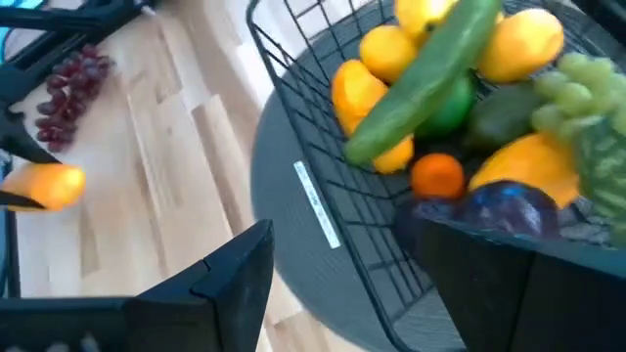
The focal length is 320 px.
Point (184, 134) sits 0.401 m from the camera.
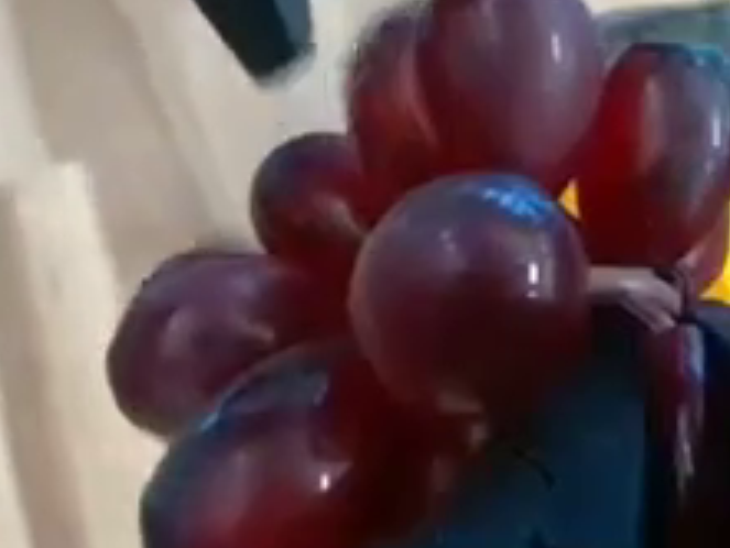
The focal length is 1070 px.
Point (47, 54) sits 0.416 m from the camera.
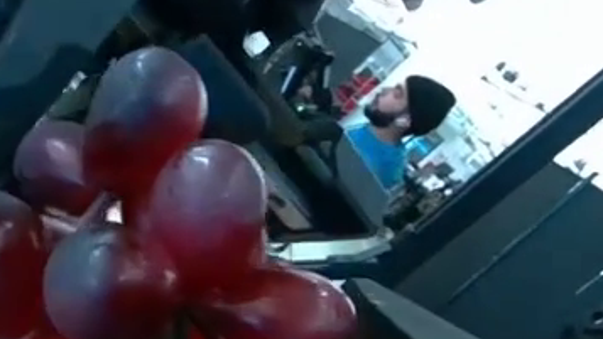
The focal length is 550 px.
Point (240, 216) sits 0.089 m from the camera.
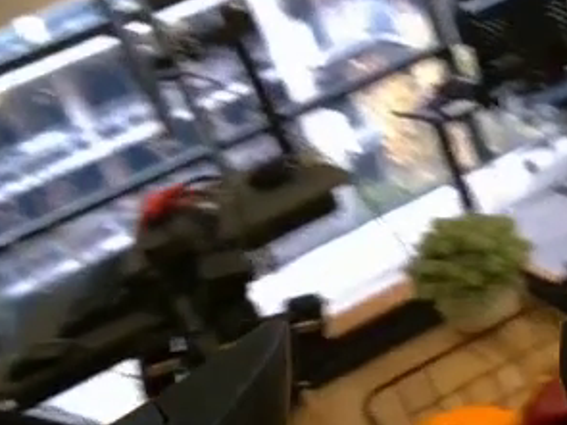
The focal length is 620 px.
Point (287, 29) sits 3.623 m from the camera.
